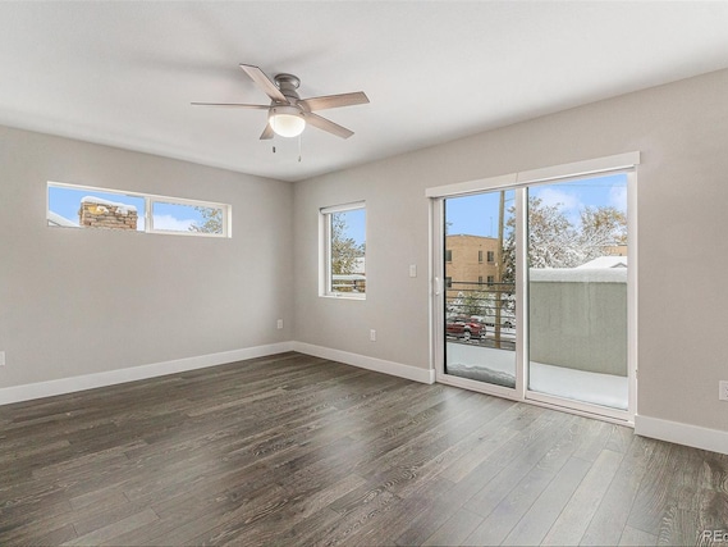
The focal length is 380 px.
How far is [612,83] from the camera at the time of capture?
259 cm

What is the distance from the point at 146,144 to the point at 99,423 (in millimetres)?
2695

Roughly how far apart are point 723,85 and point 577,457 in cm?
258

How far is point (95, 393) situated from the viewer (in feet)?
12.4

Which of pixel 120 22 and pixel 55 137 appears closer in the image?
pixel 120 22

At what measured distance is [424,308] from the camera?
4059 millimetres

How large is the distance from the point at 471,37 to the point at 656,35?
1030 millimetres

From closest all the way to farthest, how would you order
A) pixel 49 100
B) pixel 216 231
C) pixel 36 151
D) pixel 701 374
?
pixel 701 374, pixel 49 100, pixel 36 151, pixel 216 231

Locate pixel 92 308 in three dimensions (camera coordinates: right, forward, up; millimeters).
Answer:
(-2791, 3989, -355)

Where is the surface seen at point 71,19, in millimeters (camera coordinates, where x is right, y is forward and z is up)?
(-1526, 2023, 1322)

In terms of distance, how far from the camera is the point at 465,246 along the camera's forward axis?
3858mm

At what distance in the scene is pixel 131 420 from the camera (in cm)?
310

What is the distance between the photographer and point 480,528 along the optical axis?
5.69 feet

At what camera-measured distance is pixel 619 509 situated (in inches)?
72.5

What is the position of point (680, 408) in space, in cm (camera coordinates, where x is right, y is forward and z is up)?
(218, 253, -92)

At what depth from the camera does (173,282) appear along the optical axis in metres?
4.55

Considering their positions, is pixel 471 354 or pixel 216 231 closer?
pixel 471 354

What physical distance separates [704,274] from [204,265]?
16.0 ft

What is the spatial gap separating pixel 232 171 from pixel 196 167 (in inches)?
17.9

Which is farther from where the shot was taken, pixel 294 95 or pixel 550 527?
pixel 294 95

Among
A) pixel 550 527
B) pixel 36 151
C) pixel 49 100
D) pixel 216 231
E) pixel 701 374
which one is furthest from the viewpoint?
pixel 216 231

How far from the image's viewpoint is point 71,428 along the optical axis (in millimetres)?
2966

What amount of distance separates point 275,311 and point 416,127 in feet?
10.9
